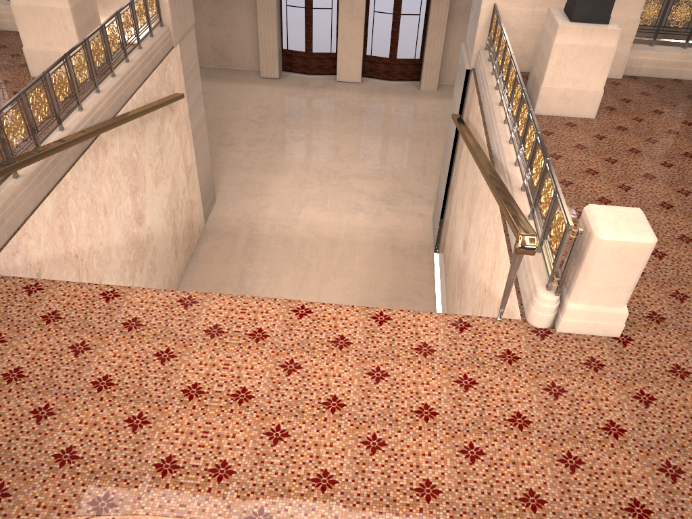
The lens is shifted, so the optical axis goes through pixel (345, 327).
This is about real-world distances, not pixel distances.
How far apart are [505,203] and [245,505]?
8.85ft

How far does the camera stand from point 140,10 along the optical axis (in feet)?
23.2

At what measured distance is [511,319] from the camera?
4.29 metres

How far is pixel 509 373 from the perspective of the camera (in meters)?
3.90

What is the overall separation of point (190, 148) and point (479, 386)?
6862 mm

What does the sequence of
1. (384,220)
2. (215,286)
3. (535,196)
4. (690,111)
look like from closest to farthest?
(535,196) → (690,111) → (215,286) → (384,220)

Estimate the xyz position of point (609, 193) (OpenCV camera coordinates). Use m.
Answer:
(2.49, -1.27, 5.64)

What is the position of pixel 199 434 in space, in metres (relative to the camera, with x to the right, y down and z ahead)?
(-0.85, 0.62, 3.45)

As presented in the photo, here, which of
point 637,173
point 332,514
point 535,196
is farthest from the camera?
point 637,173

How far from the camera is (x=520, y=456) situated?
3432 mm

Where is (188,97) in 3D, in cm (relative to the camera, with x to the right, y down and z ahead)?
(-232, -338, 874)

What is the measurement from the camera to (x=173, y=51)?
7.94 m

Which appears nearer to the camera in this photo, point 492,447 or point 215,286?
point 492,447

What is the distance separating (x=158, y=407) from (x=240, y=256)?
6.25 metres

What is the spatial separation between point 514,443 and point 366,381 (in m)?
0.97

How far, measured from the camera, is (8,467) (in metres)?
3.24

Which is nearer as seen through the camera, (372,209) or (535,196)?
(535,196)

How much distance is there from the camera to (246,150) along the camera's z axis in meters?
12.2

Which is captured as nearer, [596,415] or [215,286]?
[596,415]

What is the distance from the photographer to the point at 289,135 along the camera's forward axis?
12.7 meters

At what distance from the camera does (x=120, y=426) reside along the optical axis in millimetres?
3472

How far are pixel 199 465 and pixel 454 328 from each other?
1.97m

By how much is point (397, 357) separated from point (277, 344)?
807 mm
